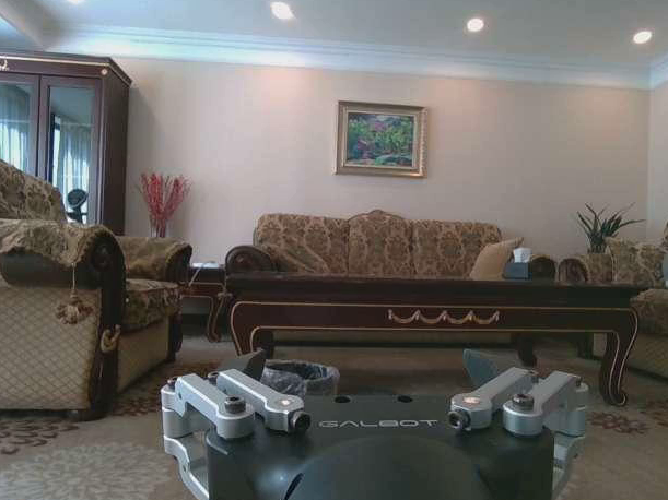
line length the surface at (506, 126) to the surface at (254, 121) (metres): 2.327
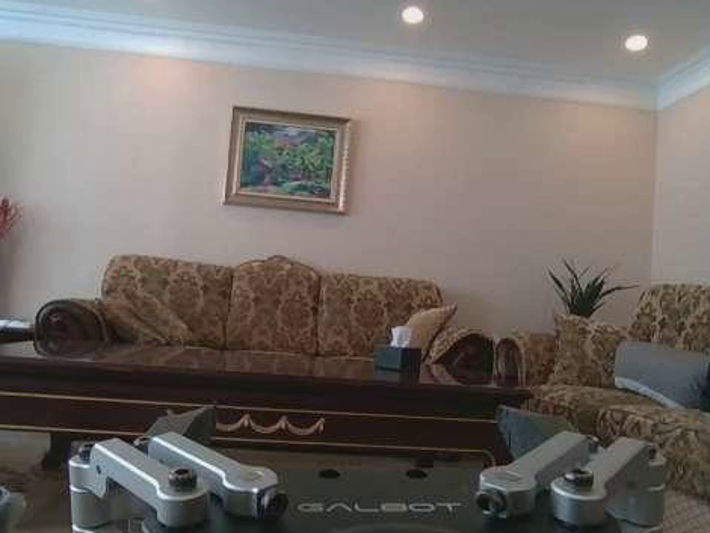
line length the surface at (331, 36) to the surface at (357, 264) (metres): 1.544
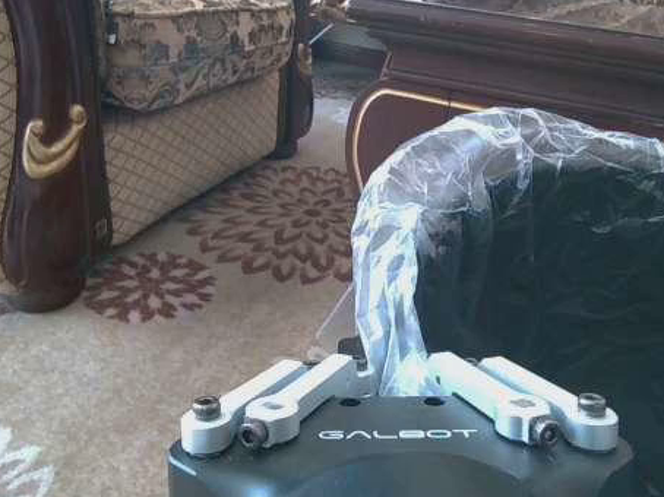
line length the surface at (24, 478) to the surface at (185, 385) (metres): 0.217
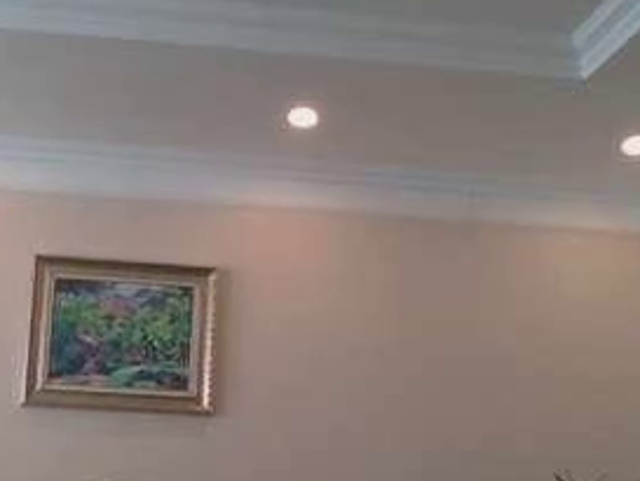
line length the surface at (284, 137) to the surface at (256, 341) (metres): 0.893
